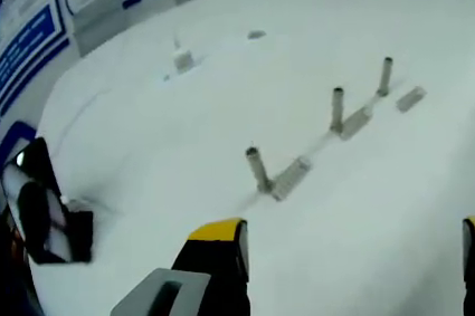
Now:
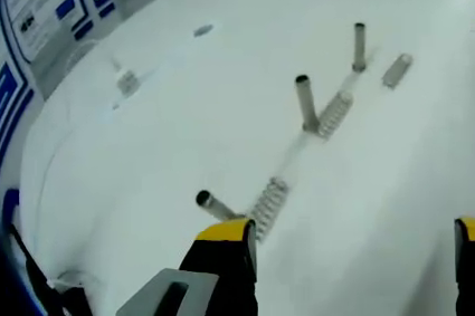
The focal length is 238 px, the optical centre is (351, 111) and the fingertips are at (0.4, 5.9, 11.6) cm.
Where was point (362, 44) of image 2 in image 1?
[388, 74]
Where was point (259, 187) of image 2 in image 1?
[288, 162]
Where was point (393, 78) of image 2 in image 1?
[406, 105]
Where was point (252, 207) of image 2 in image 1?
[278, 175]
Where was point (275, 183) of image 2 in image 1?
[300, 162]
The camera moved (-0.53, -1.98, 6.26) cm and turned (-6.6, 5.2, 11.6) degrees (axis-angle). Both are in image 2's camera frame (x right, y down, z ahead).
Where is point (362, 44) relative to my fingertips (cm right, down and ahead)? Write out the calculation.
Match in image 1: (388, 74)
Lens distortion: small
With the camera's turn undone = (388, 74) rotated by (6.6, -5.2, -11.6) degrees = (356, 41)
Parallax in x = 356 - 362 = -6 px, too small to triangulate
Depth by eye: about 24.4 cm
Right of the camera: about 1.2 cm
Down from the camera: about -7.1 cm
Offset = (right, down, depth) - fingertips = (1.2, -7.1, 24.4) - (0.4, 5.9, 11.6) = (0.8, -13.0, 12.8) cm
Between the fingers? no
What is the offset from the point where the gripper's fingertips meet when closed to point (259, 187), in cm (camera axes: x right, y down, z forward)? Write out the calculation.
Match in image 1: (288, 162)
Lens distortion: too large to triangulate
Depth by eye: about 17.7 cm
Right of the camera: about -7.5 cm
Down from the camera: about 6.2 cm
Offset = (right, down, depth) - fingertips = (-7.5, 6.2, 17.7) - (0.4, 5.9, 11.6) = (-7.9, 0.3, 6.1) cm
Between the fingers? no
